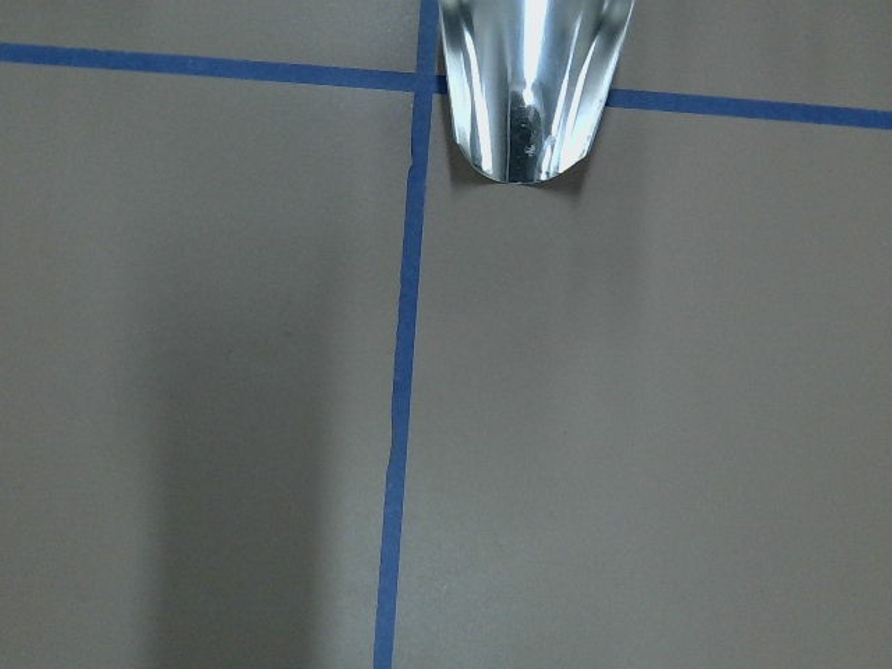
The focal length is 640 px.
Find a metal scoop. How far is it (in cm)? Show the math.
Position in the image: (531, 63)
Edge pixels: (449, 91), (606, 91)
Apparent size = 606 - 449 = 157 px
Actual size ≈ 7.8 cm
Distance from the camera = focal length * actual size / apparent size = 640 * 7.8 / 157 = 31.8 cm
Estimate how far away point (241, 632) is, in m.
0.34
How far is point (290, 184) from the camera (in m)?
0.34
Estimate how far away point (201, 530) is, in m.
0.34
